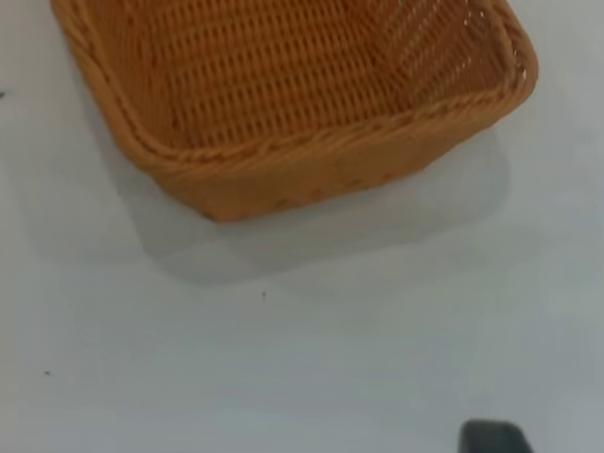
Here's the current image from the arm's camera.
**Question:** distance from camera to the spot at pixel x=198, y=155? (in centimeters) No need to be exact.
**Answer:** 39 centimeters

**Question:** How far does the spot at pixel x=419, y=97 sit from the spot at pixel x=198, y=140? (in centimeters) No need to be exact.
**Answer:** 12 centimeters

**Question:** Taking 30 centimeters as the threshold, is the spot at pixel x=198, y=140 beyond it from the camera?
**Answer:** yes

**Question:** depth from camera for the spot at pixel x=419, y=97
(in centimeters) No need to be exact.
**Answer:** 52 centimeters

